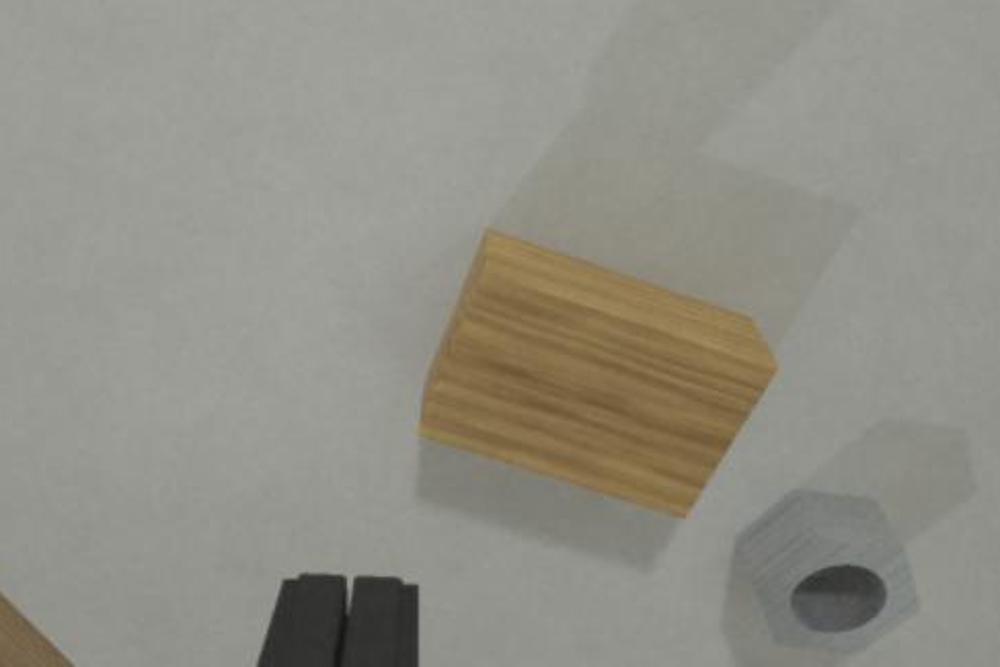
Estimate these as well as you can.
Which would be closer to the fingertips, the nut at 838,594 or the block at 592,376? block
For this image, determine the depth of pixel 580,54. (Unit: centimeters) Roughly is fine. Leave out the unit. 12
Along the gripper's forward direction, how far do the fingertips have left to pixel 892,68 (centimeters)? Roughly is fine. Leave out the unit. 4
From the tips of the fingers, how far forward along the approach axis is pixel 598,557 (centimeters)? Roughly is fine. Leave out the unit. 5
Which direction, left or right, aligns the end effector with pixel 580,54? right
gripper has to go left to reach pixel 892,68? Return a boolean. false
